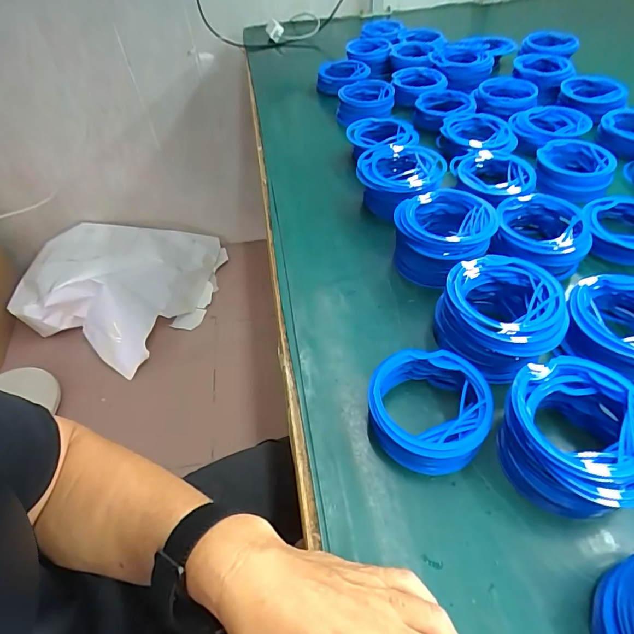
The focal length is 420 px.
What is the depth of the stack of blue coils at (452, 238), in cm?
47.9
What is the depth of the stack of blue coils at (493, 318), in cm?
40.0
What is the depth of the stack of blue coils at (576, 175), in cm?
60.7
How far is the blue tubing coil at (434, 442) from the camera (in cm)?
35.6
